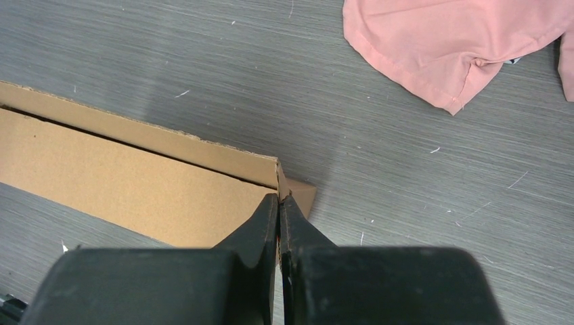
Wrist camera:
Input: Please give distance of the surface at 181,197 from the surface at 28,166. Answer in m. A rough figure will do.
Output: 0.14
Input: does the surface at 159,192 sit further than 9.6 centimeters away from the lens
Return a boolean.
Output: true
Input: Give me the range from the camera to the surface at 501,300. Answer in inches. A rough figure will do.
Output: 13
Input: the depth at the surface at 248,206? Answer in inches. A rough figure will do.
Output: 8
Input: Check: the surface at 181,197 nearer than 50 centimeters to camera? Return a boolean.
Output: true
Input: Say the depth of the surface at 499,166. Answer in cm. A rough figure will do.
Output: 33
